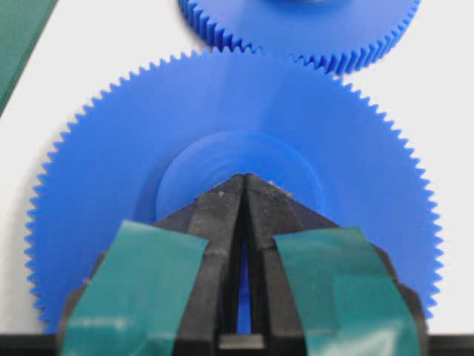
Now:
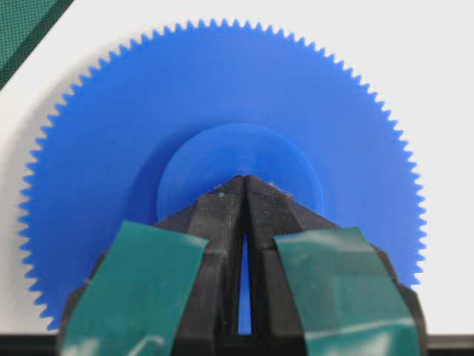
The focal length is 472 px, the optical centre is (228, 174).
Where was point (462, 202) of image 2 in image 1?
out of view
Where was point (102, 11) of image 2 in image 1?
out of view
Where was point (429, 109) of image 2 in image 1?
out of view
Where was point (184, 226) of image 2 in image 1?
on the gripper
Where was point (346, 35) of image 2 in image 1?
out of view
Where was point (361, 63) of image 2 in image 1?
out of view
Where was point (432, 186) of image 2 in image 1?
out of view
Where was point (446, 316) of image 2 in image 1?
out of view
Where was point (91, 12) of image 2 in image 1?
out of view
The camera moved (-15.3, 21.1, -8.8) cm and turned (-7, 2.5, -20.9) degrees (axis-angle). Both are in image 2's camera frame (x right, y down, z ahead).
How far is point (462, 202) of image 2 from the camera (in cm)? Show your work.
Match in image 1: out of view, so can't triangulate
Estimated depth ~ 18.4 cm
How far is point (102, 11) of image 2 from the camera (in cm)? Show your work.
Match in image 1: out of view, so can't triangulate
Estimated depth ~ 16.8 cm
